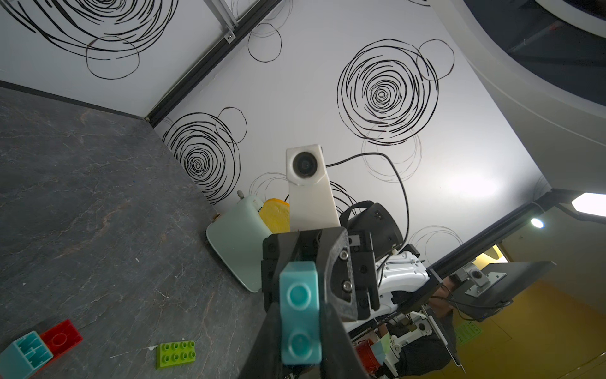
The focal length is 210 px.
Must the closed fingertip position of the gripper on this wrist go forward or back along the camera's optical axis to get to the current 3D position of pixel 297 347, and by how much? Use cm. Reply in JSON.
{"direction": "back", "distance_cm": 2.8}

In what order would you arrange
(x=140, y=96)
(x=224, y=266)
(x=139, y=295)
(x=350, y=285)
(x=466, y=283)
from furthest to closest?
1. (x=466, y=283)
2. (x=140, y=96)
3. (x=224, y=266)
4. (x=139, y=295)
5. (x=350, y=285)

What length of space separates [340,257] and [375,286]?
0.049 metres

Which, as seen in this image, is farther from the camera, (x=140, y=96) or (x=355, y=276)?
(x=140, y=96)

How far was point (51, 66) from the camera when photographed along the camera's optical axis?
45.3cm

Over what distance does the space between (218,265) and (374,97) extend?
69.1cm

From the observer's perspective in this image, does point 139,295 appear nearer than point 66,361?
No

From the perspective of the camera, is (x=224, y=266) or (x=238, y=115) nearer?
(x=224, y=266)

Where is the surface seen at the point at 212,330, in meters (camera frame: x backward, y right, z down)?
(-0.449, -0.188, 0.276)

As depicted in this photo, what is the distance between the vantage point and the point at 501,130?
67.8 centimetres

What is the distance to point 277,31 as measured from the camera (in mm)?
731

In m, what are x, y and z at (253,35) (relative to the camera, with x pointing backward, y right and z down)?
(-0.740, -0.166, -0.508)

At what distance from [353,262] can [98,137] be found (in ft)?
2.105

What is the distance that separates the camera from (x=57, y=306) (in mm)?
280

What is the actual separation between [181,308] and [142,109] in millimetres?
634

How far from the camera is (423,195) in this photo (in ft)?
2.351

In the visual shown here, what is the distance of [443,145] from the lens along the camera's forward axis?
699mm

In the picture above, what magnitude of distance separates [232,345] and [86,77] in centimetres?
68.9

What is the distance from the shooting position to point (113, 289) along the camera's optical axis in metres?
0.344

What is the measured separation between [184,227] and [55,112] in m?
0.343

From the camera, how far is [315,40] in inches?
28.34

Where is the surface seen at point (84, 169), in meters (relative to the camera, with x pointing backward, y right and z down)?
(-0.425, -0.436, -0.041)

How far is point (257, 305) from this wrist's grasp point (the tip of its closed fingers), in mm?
601

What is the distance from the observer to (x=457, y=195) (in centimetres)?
70.6

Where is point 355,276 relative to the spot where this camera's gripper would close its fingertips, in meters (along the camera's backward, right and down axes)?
(-0.092, 0.048, 0.020)

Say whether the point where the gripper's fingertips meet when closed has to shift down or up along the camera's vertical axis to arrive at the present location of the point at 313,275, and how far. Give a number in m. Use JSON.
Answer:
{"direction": "up", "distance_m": 0.021}

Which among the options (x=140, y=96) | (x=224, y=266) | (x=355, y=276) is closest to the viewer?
(x=355, y=276)
